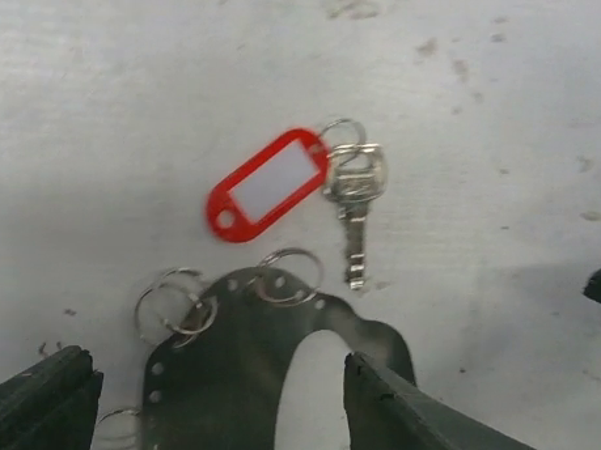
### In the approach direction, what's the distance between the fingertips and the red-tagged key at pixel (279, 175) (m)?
Around 0.073 m

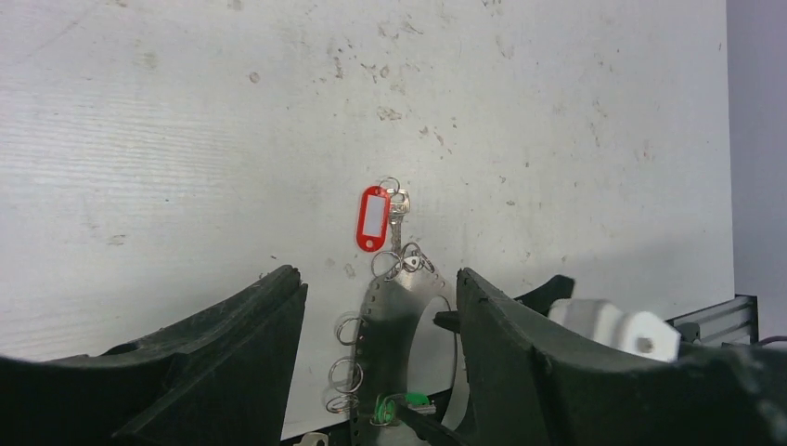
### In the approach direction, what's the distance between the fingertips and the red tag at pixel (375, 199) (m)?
Around 0.125 m

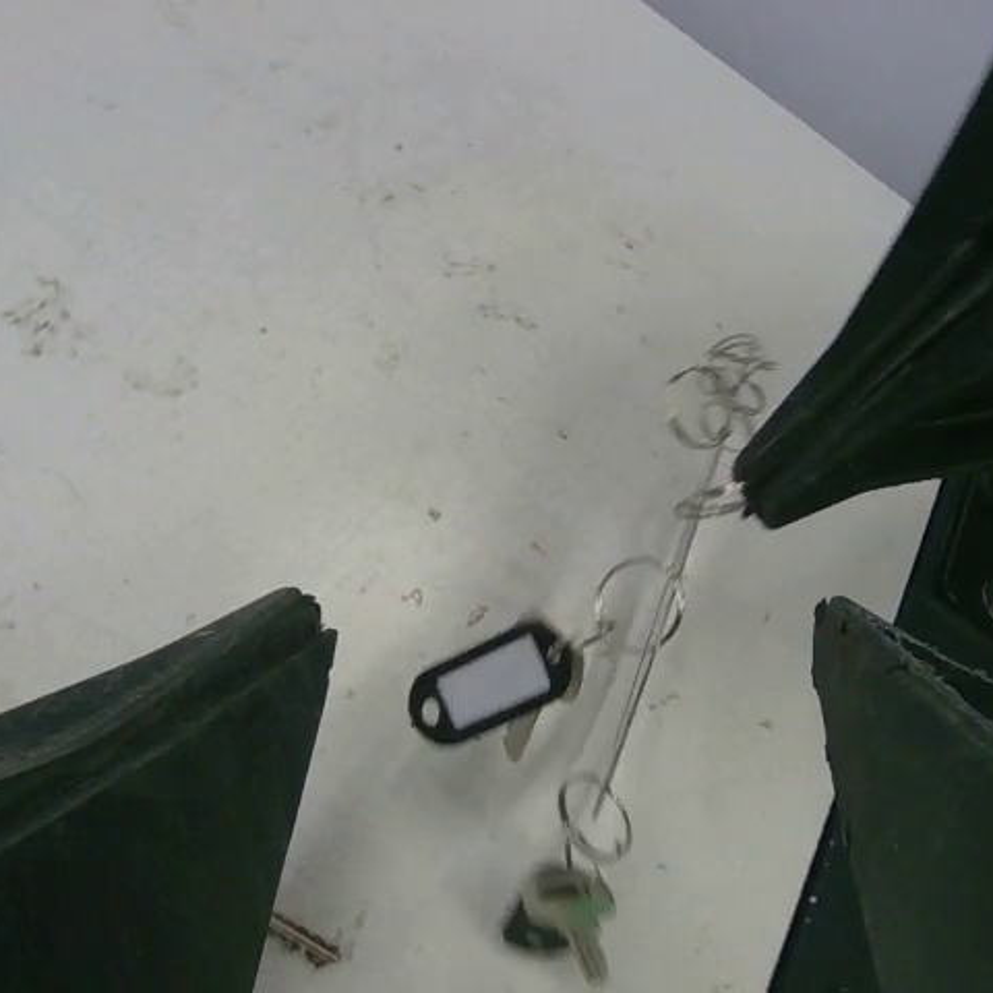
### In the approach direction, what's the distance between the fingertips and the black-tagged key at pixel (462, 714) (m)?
Around 0.025 m

